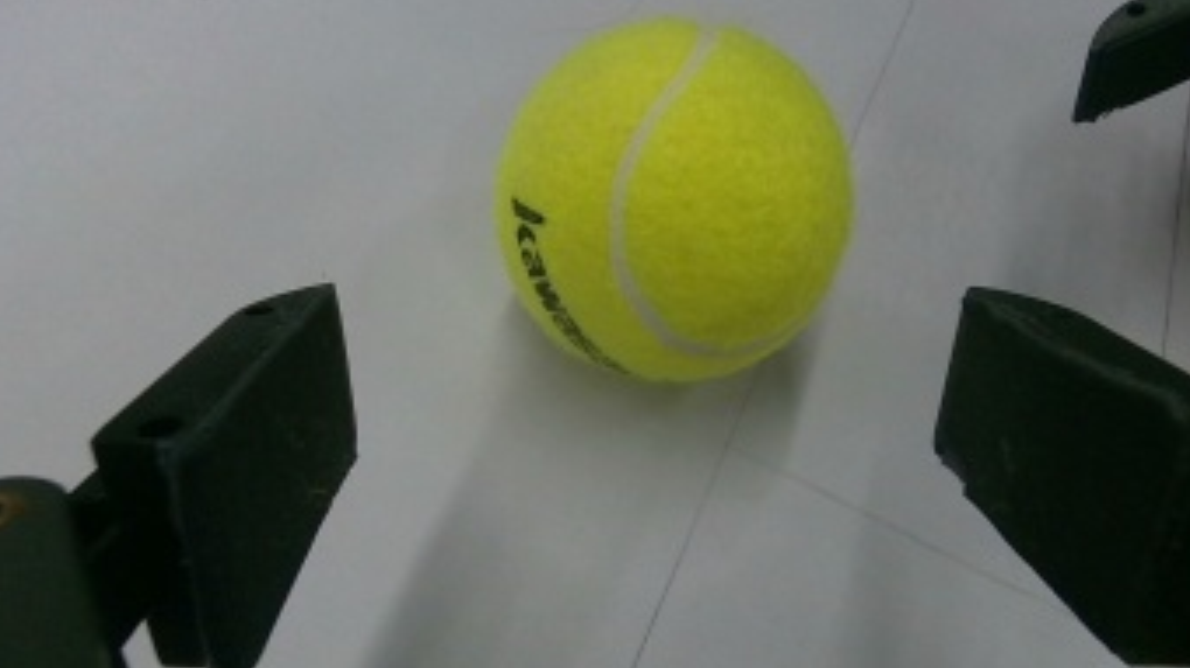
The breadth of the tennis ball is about 2.4 in.
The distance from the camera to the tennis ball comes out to 4.5 in.
